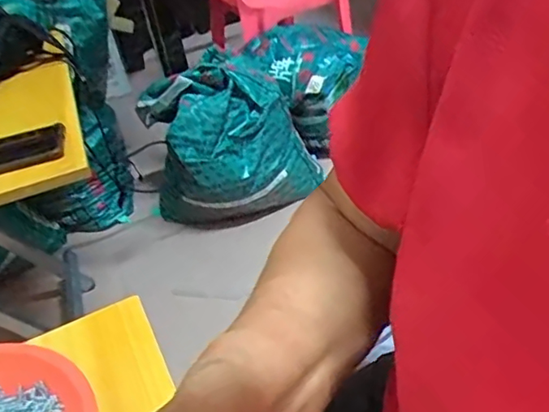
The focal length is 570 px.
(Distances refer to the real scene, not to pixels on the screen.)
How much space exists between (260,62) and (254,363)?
42.01 inches

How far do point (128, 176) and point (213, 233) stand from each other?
0.227 metres

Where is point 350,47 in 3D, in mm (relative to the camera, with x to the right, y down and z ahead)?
(169, -353, 1279)

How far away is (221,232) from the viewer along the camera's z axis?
127.3 cm

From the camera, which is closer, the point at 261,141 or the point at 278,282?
the point at 278,282

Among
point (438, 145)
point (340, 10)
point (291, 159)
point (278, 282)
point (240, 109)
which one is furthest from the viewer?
point (340, 10)

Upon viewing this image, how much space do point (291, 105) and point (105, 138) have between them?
0.394 m

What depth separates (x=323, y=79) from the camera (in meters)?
1.255

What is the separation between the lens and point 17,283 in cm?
107.7

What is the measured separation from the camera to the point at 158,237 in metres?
1.227

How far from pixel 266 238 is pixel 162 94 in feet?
1.329

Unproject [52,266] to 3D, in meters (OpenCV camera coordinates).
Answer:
(-0.430, 0.117, 1.111)

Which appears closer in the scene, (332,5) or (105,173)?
(105,173)

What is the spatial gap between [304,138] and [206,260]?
0.355 m

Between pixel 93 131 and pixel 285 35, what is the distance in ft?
1.598

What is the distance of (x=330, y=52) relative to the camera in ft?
4.140

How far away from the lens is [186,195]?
116.5 cm

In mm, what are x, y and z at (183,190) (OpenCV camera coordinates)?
(-182, -32, 1146)

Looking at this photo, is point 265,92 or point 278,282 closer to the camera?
point 278,282

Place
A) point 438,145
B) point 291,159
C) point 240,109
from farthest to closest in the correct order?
point 291,159 > point 240,109 > point 438,145

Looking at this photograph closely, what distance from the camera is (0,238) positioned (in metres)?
1.043

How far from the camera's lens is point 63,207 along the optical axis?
1.231 m

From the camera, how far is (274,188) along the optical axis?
4.035ft
